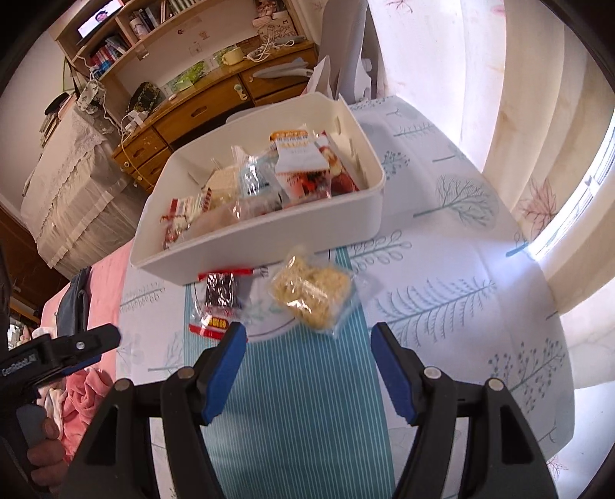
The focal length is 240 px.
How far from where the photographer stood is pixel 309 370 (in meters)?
0.215

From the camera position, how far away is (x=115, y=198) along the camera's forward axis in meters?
0.998

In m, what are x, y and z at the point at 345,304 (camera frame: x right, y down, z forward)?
(0.034, 0.038, 0.215)

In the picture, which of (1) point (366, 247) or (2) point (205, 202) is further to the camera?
(2) point (205, 202)

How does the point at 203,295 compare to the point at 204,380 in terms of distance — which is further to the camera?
the point at 203,295

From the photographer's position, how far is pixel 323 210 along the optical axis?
19.3 centimetres

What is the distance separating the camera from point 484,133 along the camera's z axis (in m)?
0.208

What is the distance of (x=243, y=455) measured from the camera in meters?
0.186

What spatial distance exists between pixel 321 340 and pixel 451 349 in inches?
5.10

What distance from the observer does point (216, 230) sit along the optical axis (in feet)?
0.756

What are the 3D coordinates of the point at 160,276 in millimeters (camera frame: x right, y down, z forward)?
(-197, 16, 267)

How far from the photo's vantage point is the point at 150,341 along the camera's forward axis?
0.943 ft

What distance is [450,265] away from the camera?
0.717 ft

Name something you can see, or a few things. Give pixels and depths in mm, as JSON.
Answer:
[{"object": "teal striped runner", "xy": [308, 403], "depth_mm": 200}, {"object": "white bin", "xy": [246, 246], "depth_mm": 232}]

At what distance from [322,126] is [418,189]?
198 millimetres

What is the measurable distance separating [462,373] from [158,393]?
233 millimetres

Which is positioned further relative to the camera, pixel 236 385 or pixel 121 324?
pixel 121 324

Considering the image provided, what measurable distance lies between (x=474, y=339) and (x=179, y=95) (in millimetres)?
1492
